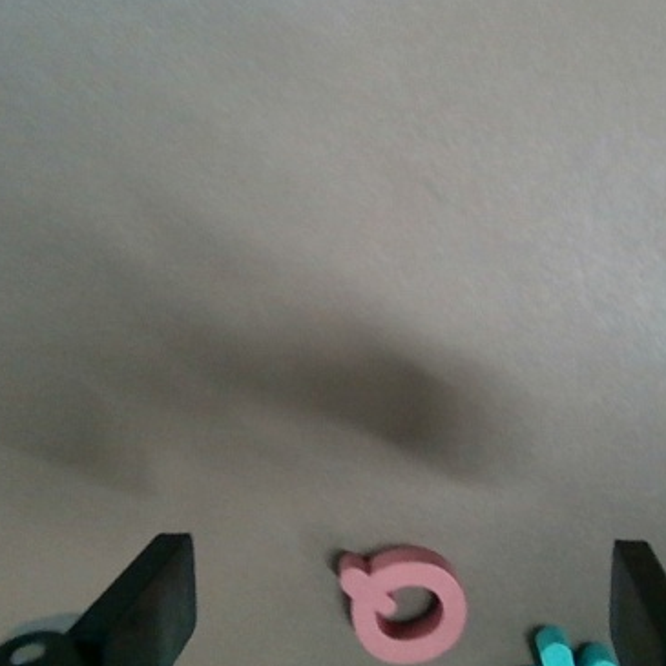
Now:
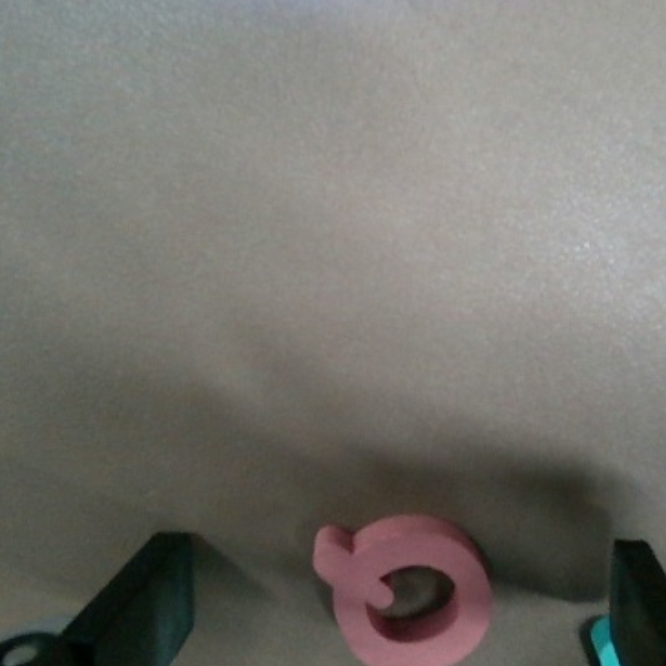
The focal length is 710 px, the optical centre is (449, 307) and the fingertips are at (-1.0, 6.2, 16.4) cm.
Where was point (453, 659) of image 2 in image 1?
[435, 653]
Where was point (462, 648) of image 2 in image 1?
[443, 646]
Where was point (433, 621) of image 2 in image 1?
[422, 625]
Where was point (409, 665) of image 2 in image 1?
[403, 656]
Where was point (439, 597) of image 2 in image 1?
[427, 608]
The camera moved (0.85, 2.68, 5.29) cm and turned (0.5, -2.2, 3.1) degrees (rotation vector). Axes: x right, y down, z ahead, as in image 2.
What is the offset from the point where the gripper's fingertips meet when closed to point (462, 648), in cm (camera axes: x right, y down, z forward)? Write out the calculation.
Match in image 1: (443, 646)
Lens distortion: small
Corrected for the turn = (443, 646) rotated by (-0.5, 2.2, -3.1) degrees = (489, 653)
Parallax in x = 489 - 462 = 27 px
Pixels from centre = 489 - 449 = 40 px
Depth = (focal length * move right - pixels from centre * move ahead) / parallax = (710 * 0.85 - 40 * 5.29) / 27 = (603.5 - 211.6) / 27 = 391.9 / 27 = 14.5 cm
Right of the camera = (x - centre x) * depth / focal length = (462 - 449) * 14.5 / 710 = 0.3 cm
Down from the camera = (y - centre y) * depth / focal length = (648 - 307) * 14.5 / 710 = 7.0 cm
Offset = (right, down, depth) - fingertips = (0.3, 7.0, 14.5) - (-1.0, 6.2, 16.4) = (1.3, 0.8, -1.9) cm
If I closed now, would that point be between the fingertips? yes
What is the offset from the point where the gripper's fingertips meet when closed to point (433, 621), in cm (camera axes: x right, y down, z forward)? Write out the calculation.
Match in image 1: (422, 625)
Lens distortion: small
Corrected for the turn = (422, 625) rotated by (-0.5, 2.2, -3.1) degrees = (467, 633)
Parallax in x = 467 - 433 = 34 px
Pixels from centre = 467 - 449 = 18 px
Depth = (focal length * move right - pixels from centre * move ahead) / parallax = (710 * 0.85 - 18 * 5.29) / 34 = (603.5 - 95.22) / 34 = 508.28 / 34 = 14.9 cm
Right of the camera = (x - centre x) * depth / focal length = (433 - 449) * 14.9 / 710 = -0.3 cm
Down from the camera = (y - centre y) * depth / focal length = (621 - 307) * 14.9 / 710 = 6.6 cm
Offset = (right, down, depth) - fingertips = (-0.3, 6.6, 14.9) - (-1.0, 6.2, 16.4) = (0.7, 0.4, -1.5) cm
If I closed now, would that point be between the fingertips? yes
